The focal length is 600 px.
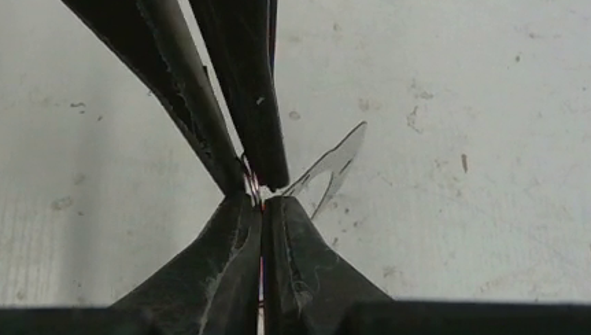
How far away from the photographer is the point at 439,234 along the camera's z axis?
1.157ft

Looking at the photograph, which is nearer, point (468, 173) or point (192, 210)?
point (192, 210)

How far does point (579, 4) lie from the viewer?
451mm

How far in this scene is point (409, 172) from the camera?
36.7 centimetres

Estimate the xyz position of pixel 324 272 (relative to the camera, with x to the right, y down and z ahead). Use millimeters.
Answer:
(4, 16, 93)

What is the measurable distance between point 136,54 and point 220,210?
37mm

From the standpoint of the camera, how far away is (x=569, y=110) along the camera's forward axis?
1.334ft

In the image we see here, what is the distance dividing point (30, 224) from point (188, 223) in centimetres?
8.4

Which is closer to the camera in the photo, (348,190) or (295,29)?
(348,190)

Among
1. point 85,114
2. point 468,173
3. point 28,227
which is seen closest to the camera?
point 28,227

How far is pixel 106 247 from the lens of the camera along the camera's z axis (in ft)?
1.042

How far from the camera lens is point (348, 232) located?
13.54 inches

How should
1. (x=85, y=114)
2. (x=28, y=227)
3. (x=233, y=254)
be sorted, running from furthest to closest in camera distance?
1. (x=85, y=114)
2. (x=28, y=227)
3. (x=233, y=254)

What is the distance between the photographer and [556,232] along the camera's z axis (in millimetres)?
365

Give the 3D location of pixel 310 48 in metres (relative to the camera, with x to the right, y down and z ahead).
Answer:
(0.010, -0.079, 0.394)

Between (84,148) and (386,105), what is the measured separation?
18.8 centimetres

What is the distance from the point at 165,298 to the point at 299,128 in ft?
0.952

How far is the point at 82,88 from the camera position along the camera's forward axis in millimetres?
356

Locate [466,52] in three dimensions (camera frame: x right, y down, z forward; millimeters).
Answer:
(119, -80, 414)

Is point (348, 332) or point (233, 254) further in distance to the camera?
point (233, 254)

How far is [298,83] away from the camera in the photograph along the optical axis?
0.381m

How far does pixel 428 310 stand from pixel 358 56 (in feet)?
1.225
